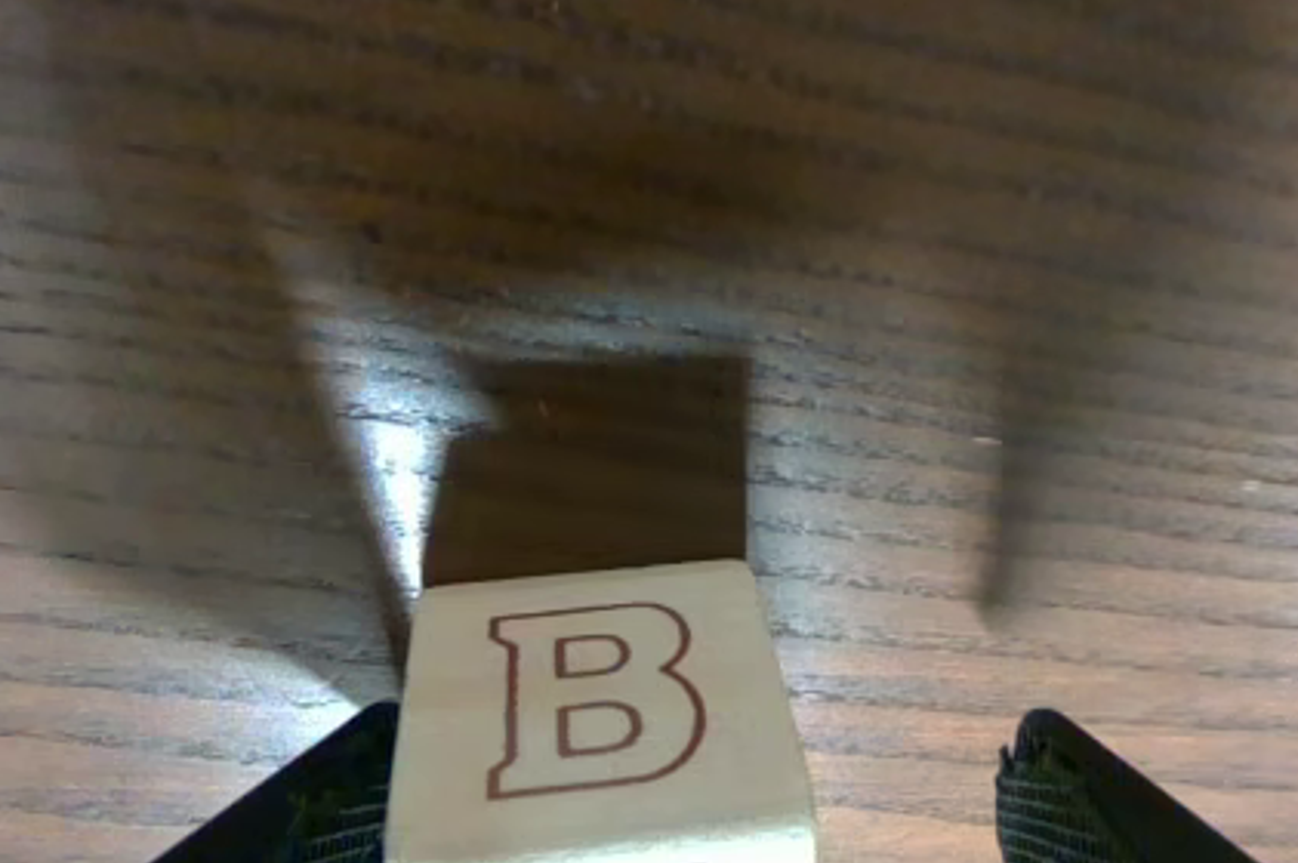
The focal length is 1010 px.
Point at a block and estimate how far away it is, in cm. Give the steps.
Location: (599, 836)
Edge pixels: (396, 759), (803, 759)
Span in pixels = 803 − 396 = 407 px
True span ≈ 3.0 cm
Depth = focal length × true span / span in pixels = 1010 × 3.0 / 407 = 7.4 cm
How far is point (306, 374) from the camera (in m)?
0.08
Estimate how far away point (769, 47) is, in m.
0.07
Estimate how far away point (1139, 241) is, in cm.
8.4
